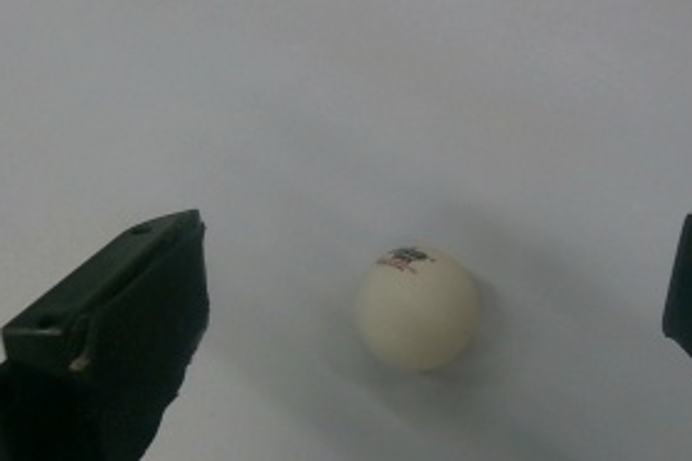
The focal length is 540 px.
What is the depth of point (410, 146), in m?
0.23
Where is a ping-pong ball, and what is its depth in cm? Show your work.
Location: (414, 301)
Endpoints: (391, 362), (445, 254)
Span in pixels = √((445 - 391)² + (362 - 254)²) = 121 px
Physical span ≈ 3.8 cm
Distance = focal length × physical span / span in pixels = 540 × 3.8 / 121 = 17.0 cm
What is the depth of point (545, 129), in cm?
23.7
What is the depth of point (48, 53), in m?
0.26
